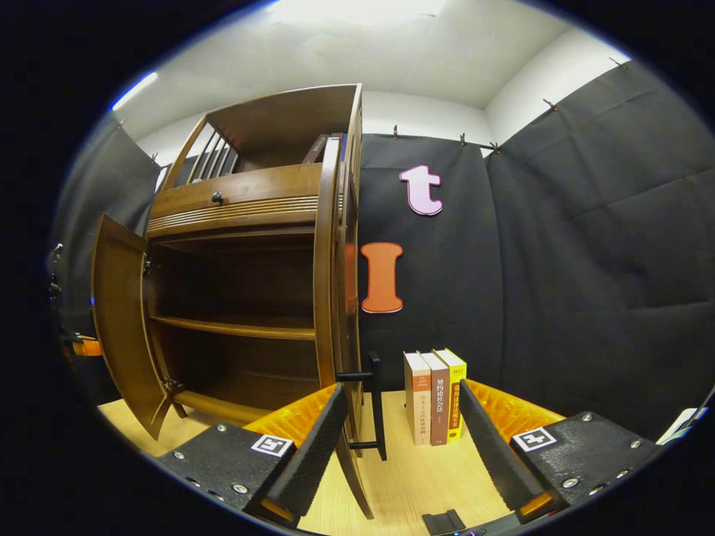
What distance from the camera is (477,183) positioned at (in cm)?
101.0

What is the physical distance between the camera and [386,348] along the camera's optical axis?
3.014 feet

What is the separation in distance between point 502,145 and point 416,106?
4.190ft

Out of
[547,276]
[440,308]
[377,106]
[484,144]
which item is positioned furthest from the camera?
[377,106]

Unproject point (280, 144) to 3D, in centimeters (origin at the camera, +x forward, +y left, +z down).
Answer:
(86.6, 35.7, -59.9)

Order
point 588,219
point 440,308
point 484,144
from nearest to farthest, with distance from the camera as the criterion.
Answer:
point 588,219, point 440,308, point 484,144

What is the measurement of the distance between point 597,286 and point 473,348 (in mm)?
598

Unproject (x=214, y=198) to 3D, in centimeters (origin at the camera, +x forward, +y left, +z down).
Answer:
(43.1, 31.8, -16.8)

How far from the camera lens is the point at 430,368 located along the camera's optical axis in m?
0.457

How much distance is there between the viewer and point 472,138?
110.8 cm

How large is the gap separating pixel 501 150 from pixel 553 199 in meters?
0.545

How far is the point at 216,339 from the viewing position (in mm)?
753

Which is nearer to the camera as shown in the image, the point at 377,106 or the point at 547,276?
the point at 547,276

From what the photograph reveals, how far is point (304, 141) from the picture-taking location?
0.858 meters

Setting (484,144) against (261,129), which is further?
(484,144)

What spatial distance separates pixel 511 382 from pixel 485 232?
797 millimetres

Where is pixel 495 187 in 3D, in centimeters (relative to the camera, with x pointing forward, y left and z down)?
(101.8, -69.7, -48.5)

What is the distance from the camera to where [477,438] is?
0.078m

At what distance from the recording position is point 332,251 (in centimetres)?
15.6

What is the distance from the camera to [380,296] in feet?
3.098

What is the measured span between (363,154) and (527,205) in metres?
0.820

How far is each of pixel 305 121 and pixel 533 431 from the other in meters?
1.015

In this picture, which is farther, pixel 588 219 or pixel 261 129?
pixel 261 129
